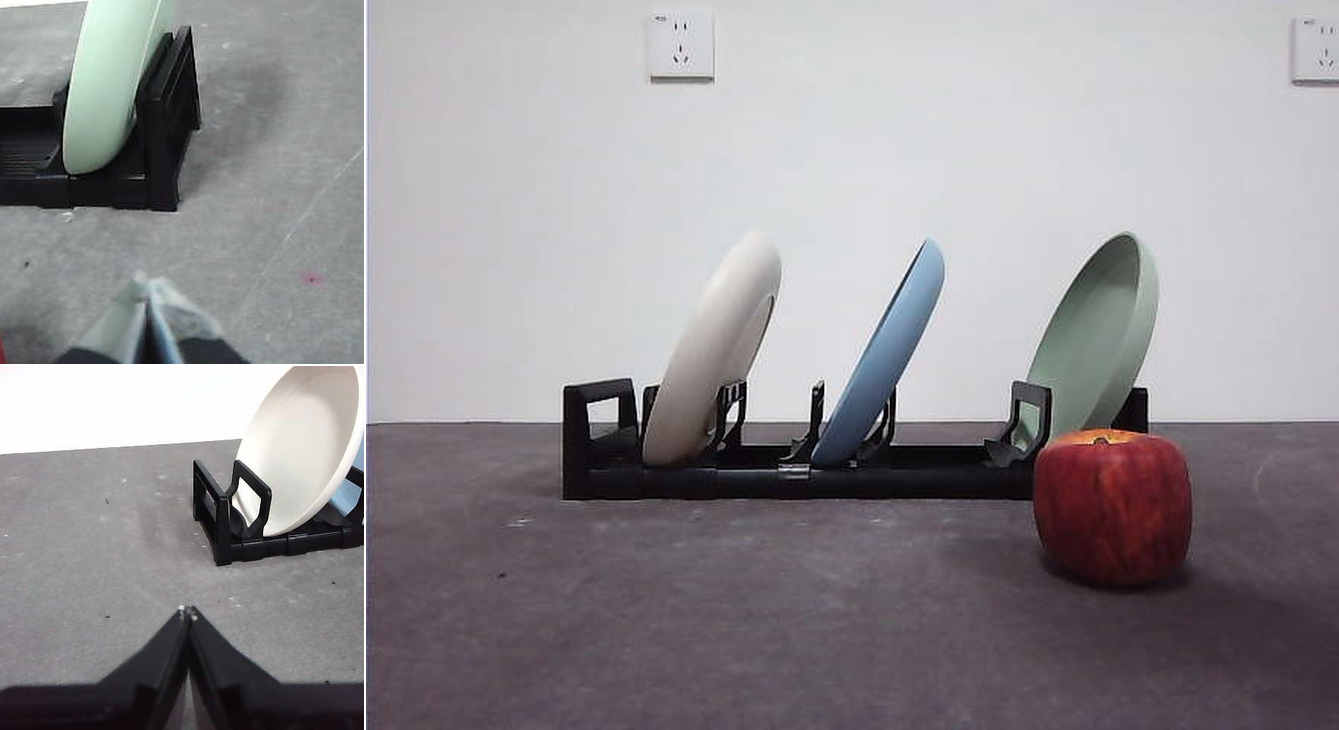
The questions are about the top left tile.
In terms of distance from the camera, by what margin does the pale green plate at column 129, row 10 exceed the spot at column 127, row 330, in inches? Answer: 7.2 inches
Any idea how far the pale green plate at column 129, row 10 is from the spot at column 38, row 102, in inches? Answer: 10.6 inches
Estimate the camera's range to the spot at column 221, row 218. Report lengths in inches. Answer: 14.0 inches
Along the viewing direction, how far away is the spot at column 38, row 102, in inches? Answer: 20.9 inches
